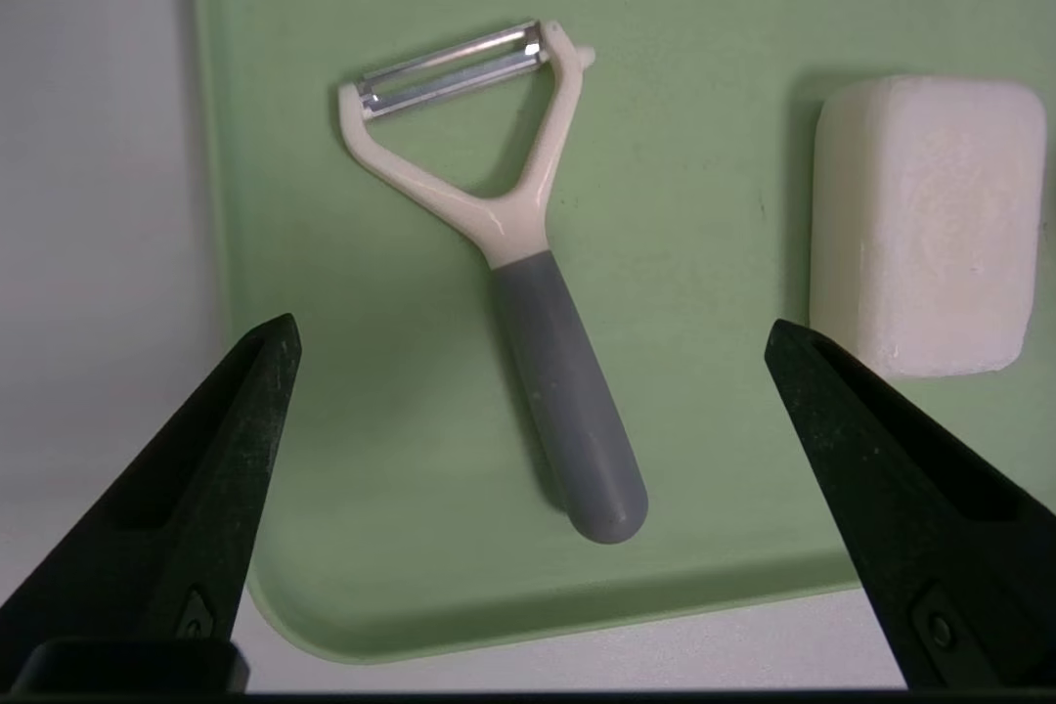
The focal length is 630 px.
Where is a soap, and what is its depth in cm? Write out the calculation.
Position in the image: (929, 140)
Edge pixels: (920, 377), (932, 76)
Size in the image = √((932 - 920)² + (377 - 76)²) = 301 px
Actual size ≈ 8.5 cm
Depth = focal length × actual size / size in the image = 630 × 8.5 / 301 = 17.8 cm
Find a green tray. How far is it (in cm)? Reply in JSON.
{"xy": [425, 558], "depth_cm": 18.7}
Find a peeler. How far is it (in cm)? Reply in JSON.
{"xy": [499, 221], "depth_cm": 17.0}
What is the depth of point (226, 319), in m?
0.170
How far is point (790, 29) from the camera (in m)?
0.192
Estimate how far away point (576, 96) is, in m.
0.176
